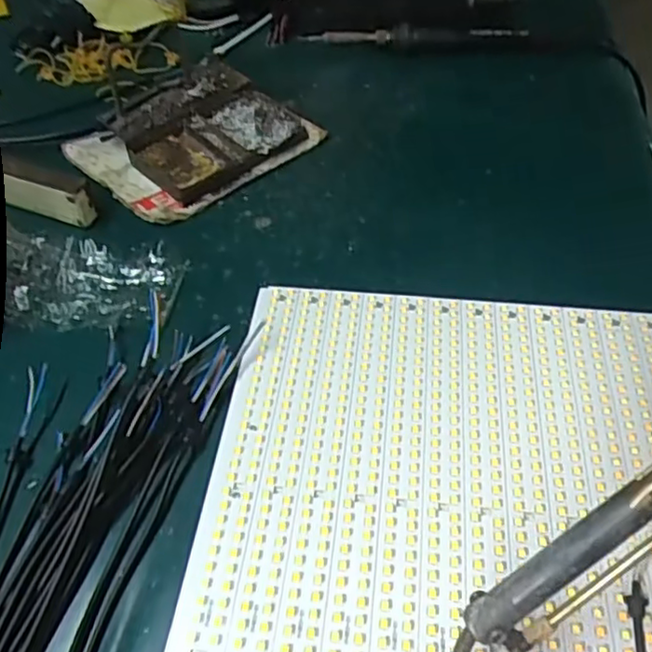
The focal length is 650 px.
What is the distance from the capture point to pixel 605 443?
0.300 m

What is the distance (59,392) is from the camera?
0.327 meters

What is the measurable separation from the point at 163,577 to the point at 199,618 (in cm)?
2.6

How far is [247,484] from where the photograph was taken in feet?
0.953

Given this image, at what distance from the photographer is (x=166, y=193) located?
0.424 meters

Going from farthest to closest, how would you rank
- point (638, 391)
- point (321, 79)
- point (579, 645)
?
point (321, 79) → point (638, 391) → point (579, 645)

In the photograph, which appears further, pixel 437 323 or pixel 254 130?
pixel 254 130

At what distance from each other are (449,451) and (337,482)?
2.11 inches

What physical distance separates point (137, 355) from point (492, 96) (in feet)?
1.119

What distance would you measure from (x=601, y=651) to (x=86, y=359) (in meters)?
0.267

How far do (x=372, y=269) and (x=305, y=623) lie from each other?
0.203 meters

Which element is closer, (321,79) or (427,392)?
(427,392)

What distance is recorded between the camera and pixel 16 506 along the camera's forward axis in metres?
0.288

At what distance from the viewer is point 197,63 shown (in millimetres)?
522

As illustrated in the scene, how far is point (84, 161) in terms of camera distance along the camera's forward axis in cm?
44.6

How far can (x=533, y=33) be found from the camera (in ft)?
1.712

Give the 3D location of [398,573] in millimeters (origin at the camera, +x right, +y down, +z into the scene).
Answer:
(29, 100, 263)

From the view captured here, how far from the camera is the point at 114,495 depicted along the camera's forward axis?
0.934ft

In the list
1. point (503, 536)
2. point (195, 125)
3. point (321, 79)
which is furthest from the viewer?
point (321, 79)

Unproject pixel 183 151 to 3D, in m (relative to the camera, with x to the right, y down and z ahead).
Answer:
(-0.096, -0.118, 0.443)

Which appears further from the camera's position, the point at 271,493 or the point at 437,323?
the point at 437,323

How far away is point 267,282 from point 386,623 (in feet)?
0.648

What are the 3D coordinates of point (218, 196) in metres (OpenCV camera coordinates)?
(-0.070, -0.085, 0.427)
